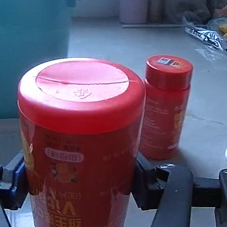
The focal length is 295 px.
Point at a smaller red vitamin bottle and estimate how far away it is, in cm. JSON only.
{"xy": [166, 109], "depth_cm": 29.0}
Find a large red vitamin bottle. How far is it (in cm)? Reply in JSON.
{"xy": [81, 145], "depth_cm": 9.4}
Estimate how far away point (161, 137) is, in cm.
30.5
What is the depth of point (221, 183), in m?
0.089
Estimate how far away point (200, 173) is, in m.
0.297
